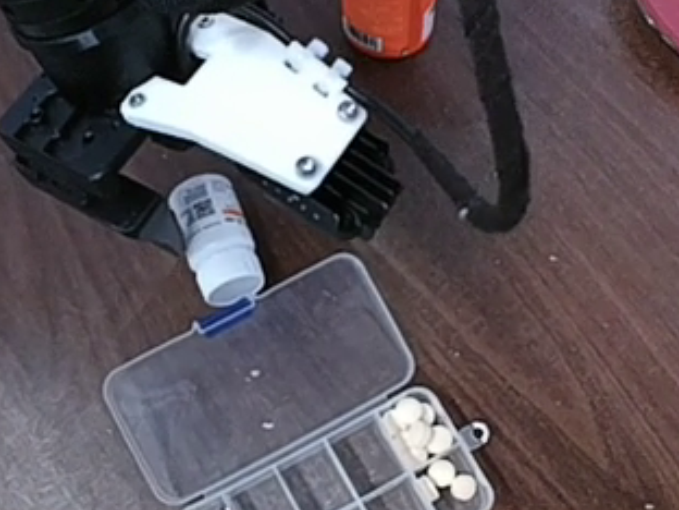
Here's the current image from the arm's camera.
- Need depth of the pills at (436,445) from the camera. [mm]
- around 314 mm
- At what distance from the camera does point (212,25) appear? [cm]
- around 24.5 cm
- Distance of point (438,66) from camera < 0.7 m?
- yes
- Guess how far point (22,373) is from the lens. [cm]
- around 34.2 cm
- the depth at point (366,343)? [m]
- around 0.345 m
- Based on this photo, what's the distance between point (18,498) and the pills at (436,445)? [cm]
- around 19.7 cm
